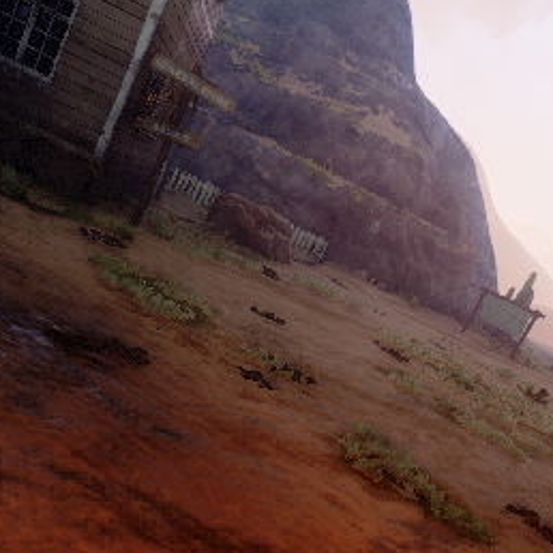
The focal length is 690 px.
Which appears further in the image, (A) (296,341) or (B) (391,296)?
(B) (391,296)

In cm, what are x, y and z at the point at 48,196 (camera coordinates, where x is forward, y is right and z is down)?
(1253, -412, -137)

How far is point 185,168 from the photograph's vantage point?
30489mm

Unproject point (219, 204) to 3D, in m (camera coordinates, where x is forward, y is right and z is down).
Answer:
(21.15, -1.74, -2.04)

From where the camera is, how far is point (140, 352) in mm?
6245

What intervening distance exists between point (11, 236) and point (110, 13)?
6199 mm

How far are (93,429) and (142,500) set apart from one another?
0.80 metres

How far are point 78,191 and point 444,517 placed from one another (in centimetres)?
1015

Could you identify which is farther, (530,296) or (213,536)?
(530,296)

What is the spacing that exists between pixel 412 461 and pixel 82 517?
4.53 meters

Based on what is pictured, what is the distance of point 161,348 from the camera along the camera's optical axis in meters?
6.85

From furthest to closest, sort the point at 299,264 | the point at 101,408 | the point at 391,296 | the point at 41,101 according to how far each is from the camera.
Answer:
the point at 391,296 > the point at 299,264 > the point at 41,101 > the point at 101,408

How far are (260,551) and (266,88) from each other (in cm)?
3565

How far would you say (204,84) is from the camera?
13198 mm

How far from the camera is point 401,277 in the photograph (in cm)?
3159

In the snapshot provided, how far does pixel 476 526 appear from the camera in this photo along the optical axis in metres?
5.57

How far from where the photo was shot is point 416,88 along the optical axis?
5234 centimetres

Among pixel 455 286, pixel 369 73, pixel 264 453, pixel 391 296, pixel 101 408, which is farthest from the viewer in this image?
pixel 369 73

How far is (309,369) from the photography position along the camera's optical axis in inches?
358

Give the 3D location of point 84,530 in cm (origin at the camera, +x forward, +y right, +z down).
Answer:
(315, -93, 123)

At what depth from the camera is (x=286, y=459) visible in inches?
211

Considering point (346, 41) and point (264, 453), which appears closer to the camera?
point (264, 453)

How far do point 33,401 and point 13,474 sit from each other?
0.97m
